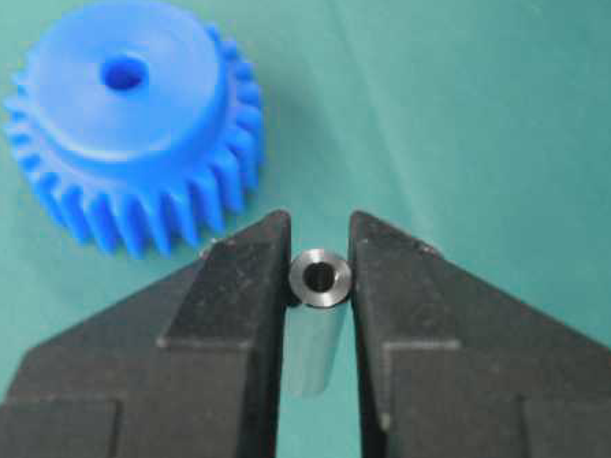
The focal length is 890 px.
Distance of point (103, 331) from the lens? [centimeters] 10.0 cm
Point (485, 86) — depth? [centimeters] 32.3 cm
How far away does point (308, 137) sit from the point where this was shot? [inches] 12.3 in
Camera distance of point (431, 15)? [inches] 13.3 in
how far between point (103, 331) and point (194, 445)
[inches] 0.9 in
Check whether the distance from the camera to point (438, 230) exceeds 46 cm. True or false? False
